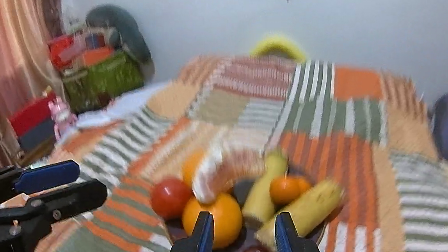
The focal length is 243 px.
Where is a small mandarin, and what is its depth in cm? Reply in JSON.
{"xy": [283, 191], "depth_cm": 25.7}
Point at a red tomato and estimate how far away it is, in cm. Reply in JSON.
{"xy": [169, 196], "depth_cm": 25.7}
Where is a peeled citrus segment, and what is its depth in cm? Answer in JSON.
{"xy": [224, 169], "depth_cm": 26.3}
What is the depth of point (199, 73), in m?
0.595
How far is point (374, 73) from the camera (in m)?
0.510
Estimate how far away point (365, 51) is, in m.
1.091
